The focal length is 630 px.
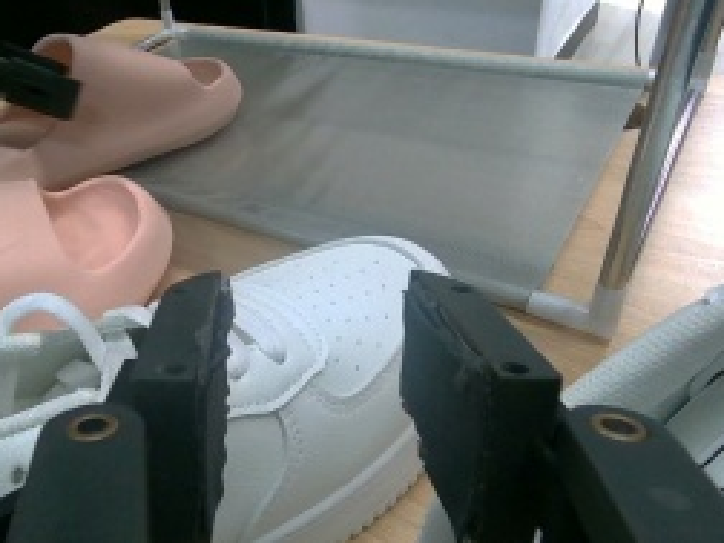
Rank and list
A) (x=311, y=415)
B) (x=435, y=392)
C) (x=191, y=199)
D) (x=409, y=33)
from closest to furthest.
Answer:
1. (x=435, y=392)
2. (x=311, y=415)
3. (x=191, y=199)
4. (x=409, y=33)

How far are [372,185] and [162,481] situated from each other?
0.315 metres

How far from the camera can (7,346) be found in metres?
0.151

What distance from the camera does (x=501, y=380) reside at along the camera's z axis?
0.076 m

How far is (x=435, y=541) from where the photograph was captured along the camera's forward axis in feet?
0.378

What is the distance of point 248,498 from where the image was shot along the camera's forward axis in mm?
166

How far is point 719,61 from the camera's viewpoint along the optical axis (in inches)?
77.73

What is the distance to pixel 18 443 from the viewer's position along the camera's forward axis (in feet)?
0.435

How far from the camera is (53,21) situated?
4.405ft

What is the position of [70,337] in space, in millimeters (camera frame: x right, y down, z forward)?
(-81, 18, 163)

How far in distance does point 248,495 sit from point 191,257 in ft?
0.631

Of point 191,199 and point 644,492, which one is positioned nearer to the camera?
point 644,492

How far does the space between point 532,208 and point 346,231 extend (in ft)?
0.330

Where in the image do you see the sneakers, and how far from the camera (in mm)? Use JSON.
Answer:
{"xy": [331, 300], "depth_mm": 208}

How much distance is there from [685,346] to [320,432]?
0.091 metres

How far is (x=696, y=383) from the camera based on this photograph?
18.3 centimetres

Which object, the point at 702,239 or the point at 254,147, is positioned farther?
the point at 254,147

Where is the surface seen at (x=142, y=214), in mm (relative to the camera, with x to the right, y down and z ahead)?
(-109, -29, 299)
